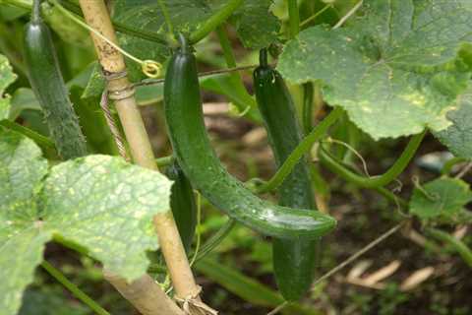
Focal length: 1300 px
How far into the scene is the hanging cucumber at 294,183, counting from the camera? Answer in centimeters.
112.5
